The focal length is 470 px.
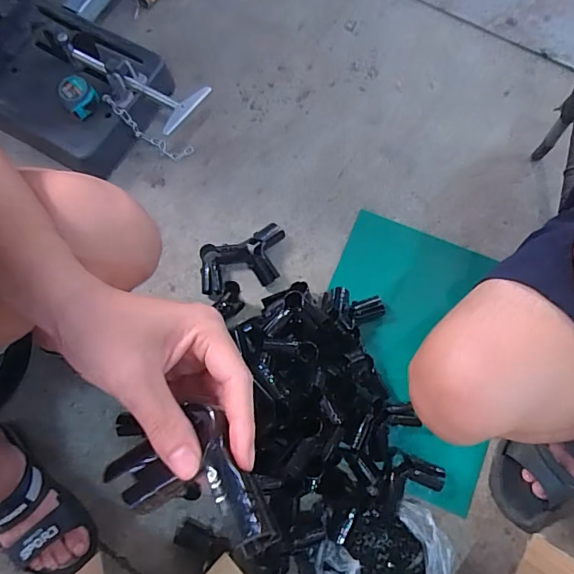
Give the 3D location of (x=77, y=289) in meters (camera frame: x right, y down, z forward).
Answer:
(-0.124, 0.001, 0.278)

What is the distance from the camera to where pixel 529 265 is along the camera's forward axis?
451mm

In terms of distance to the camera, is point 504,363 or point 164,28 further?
point 164,28

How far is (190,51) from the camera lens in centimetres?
93.7

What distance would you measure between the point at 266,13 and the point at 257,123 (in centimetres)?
25.1

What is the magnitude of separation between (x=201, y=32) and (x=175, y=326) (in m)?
0.86

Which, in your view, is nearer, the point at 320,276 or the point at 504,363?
the point at 504,363

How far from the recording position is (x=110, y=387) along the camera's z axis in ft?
0.83

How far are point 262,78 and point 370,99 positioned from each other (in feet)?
0.69

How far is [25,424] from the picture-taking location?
2.389 ft

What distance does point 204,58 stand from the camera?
92.4cm

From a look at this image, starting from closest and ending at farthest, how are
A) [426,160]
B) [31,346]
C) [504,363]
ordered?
[504,363], [31,346], [426,160]

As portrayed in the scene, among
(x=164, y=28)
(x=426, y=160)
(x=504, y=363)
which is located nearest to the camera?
(x=504, y=363)

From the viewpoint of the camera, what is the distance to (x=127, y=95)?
0.81 meters

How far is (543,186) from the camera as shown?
82.6 centimetres

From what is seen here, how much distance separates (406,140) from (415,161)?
0.04m

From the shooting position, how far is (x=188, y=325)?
27.8cm

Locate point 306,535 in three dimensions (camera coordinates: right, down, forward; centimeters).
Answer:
(2.7, 34.0, 64.0)

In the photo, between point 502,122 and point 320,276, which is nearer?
point 320,276

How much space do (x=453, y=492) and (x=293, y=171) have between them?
1.937 ft

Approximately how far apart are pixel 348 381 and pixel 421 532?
0.24m

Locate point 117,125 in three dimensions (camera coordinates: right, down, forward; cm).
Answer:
(-29.6, -28.2, 81.9)

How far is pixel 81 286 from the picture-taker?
0.28 metres
